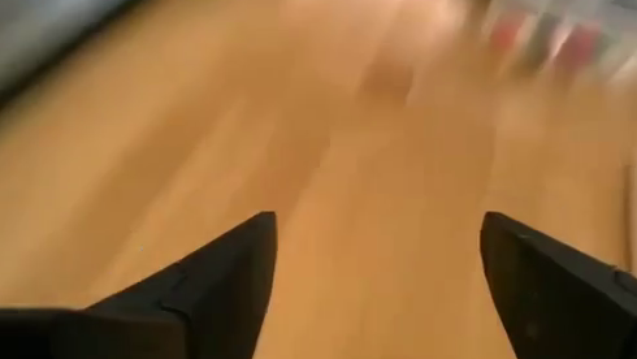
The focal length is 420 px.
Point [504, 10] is 2 in above the table.
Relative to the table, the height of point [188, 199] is 0 in.
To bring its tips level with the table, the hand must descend 7 in.
